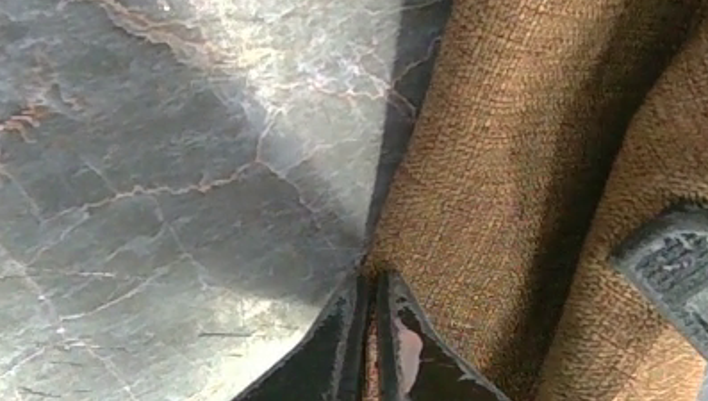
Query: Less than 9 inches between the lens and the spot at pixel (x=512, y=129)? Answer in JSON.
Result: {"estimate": true}
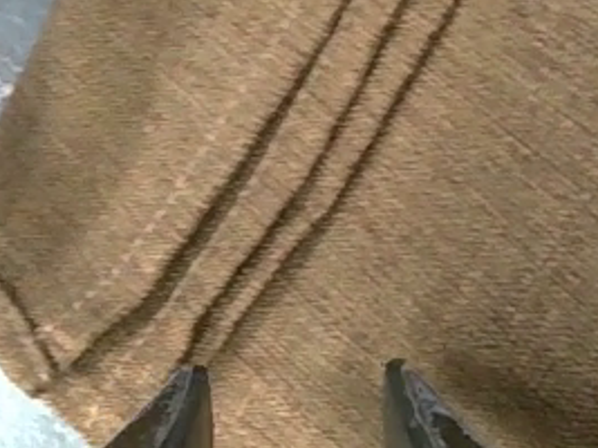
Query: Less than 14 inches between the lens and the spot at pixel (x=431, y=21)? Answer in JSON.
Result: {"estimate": true}
